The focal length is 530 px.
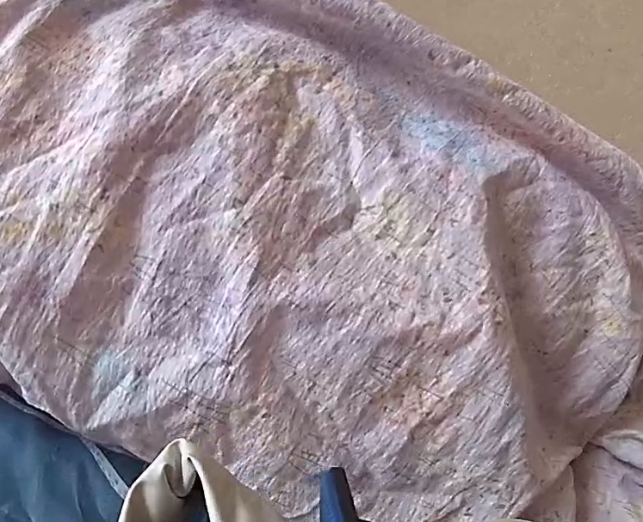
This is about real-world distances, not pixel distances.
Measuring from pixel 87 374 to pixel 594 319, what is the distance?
295 mm

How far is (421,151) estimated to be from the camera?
0.278 metres

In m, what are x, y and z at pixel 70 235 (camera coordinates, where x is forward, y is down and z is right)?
(0.223, -0.015, -0.114)

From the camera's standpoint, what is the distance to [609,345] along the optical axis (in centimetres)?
30.4

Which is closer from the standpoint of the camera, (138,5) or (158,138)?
(158,138)

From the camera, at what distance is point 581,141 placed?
0.976 ft

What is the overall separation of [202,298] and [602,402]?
10.58 inches

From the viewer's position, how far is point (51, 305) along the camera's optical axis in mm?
217

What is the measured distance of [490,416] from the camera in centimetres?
25.5

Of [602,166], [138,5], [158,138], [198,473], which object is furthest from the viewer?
[602,166]

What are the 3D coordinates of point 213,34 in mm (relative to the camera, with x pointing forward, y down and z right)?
(279, -131, -57)

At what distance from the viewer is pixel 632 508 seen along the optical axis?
319 mm

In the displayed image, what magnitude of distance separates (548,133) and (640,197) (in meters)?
0.083

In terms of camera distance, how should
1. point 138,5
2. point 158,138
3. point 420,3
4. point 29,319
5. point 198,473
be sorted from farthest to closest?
point 420,3 → point 138,5 → point 158,138 → point 29,319 → point 198,473

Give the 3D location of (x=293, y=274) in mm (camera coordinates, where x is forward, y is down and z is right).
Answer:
(245, 6, -13)

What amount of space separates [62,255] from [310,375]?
5.03 inches

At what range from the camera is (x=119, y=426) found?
0.224 m

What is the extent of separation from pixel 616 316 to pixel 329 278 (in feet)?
0.638

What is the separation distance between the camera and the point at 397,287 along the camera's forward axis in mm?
255

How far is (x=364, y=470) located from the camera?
251 mm

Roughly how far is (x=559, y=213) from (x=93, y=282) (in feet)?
0.856

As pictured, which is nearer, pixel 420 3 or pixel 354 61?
pixel 354 61

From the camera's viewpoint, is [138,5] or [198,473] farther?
[138,5]
